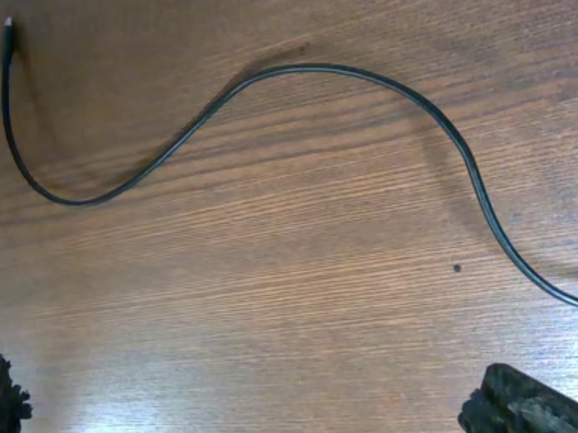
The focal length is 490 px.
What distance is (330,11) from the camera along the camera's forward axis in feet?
0.901

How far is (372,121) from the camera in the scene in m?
0.277

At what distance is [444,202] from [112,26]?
23.2cm

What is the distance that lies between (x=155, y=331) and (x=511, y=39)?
0.898 feet

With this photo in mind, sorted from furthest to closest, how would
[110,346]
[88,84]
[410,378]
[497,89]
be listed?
1. [110,346]
2. [88,84]
3. [410,378]
4. [497,89]

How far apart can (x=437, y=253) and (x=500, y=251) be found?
3.2 centimetres

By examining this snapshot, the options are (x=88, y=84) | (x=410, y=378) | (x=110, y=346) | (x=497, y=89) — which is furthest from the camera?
(x=110, y=346)

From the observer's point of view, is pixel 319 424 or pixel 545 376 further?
pixel 319 424

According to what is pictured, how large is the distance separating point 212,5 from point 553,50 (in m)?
0.187

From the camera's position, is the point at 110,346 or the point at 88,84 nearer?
the point at 88,84

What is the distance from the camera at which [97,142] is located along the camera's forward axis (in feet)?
1.042

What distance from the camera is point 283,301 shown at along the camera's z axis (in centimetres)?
30.3

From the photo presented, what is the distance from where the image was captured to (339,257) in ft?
0.958

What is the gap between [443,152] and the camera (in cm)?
27.2

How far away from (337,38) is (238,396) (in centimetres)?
23.0

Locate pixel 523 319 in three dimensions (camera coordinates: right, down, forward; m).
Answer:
(0.125, 0.055, 0.274)

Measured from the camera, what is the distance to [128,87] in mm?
307

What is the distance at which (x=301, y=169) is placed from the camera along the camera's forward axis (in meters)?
0.290

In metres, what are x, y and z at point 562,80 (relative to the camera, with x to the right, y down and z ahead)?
(0.137, -0.069, 0.255)

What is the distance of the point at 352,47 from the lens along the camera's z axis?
0.274 m

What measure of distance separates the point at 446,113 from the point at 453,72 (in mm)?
22

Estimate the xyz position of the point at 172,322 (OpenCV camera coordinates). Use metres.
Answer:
(-0.078, 0.071, 0.323)
